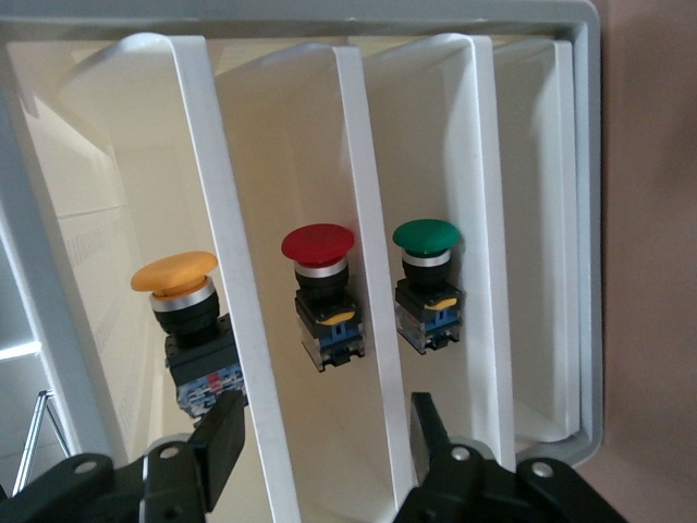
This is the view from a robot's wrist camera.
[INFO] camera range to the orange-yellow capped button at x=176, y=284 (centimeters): 18.6
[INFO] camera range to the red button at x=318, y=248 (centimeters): 21.6
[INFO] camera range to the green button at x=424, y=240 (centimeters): 24.4
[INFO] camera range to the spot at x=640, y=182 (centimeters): 23.2
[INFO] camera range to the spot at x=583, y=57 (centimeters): 23.3
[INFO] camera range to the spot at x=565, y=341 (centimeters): 27.1
